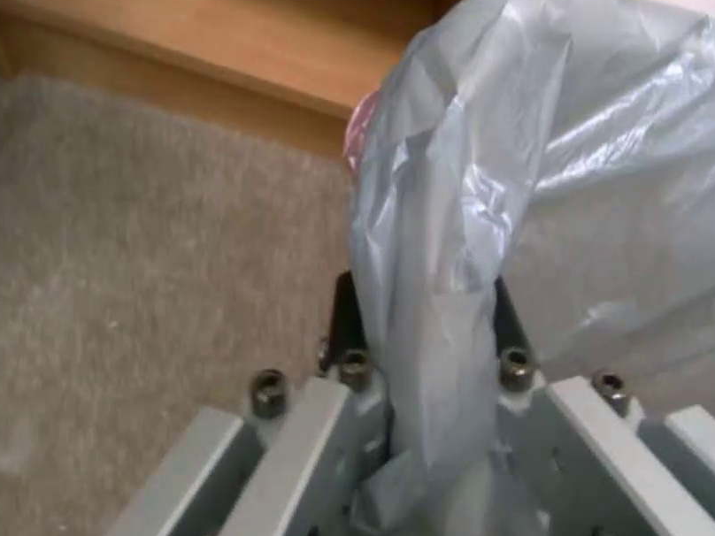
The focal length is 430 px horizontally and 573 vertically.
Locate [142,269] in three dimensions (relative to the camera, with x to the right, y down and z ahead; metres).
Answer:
(-0.174, 0.001, 0.354)

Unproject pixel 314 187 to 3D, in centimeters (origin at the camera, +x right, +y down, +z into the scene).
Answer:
(-4.1, -5.8, 41.8)

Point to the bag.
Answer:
(565, 158)

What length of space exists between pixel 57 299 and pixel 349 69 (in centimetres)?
27.4

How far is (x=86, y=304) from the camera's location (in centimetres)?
33.3

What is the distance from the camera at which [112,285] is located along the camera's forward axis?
344 millimetres

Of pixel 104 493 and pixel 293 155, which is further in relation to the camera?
pixel 293 155

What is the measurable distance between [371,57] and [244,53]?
11.5 cm

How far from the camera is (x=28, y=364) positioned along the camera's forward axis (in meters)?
0.31

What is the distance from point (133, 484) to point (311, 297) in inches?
6.57

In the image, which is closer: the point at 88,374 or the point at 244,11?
the point at 88,374

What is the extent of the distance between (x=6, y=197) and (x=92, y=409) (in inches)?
6.02

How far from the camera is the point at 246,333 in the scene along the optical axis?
356 mm

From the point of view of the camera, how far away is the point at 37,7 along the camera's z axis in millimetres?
334

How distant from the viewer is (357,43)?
40.2cm

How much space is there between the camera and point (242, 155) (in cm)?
41.0

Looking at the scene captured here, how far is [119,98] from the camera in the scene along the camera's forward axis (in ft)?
1.30

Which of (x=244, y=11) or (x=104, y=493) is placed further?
(x=244, y=11)
